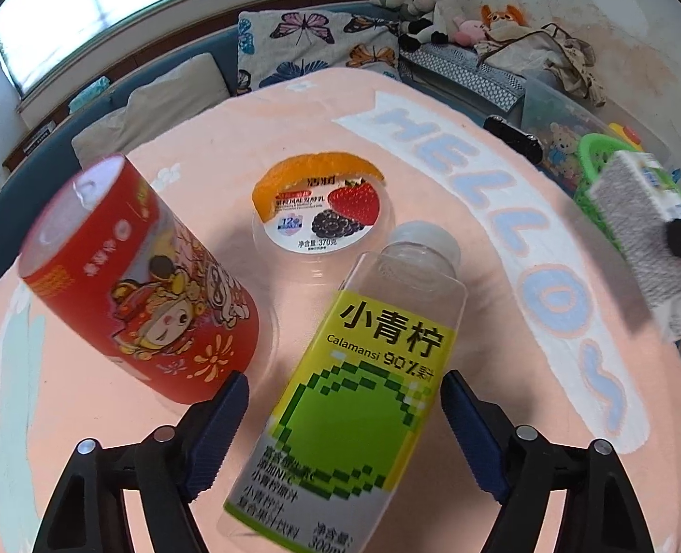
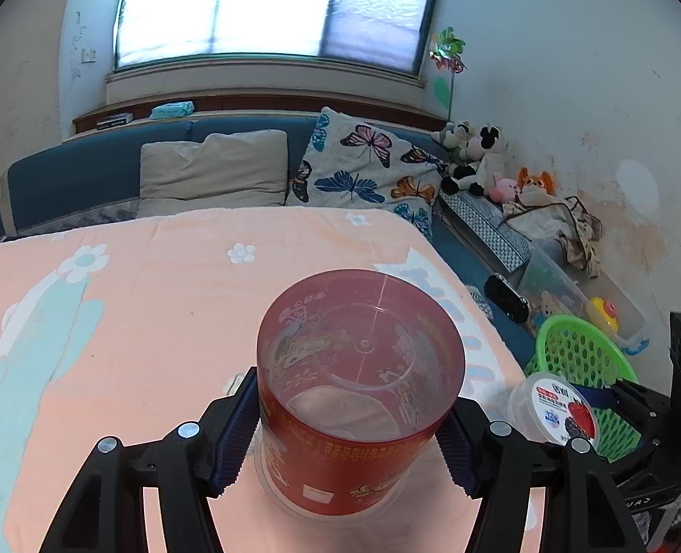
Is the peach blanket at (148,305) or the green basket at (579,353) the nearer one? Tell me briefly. Going with the peach blanket.
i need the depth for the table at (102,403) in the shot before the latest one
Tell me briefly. 0.143 m, roughly.
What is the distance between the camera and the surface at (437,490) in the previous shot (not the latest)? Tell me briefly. About 0.108 m.
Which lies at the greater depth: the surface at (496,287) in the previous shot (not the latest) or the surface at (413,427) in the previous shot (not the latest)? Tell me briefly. The surface at (496,287) in the previous shot (not the latest).
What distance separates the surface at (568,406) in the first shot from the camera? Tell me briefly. Close to 0.118 m.
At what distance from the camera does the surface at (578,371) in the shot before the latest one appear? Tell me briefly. Approximately 0.127 m.
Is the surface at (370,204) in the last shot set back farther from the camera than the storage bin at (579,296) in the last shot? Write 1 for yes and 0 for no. 1
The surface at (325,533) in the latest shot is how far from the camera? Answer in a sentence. The depth is 0.156 m.
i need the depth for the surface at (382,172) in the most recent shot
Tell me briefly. About 1.110 m.
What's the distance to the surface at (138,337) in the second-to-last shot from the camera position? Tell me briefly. Depth: 0.085 m.
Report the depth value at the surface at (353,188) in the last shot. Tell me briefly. Around 1.085 m.
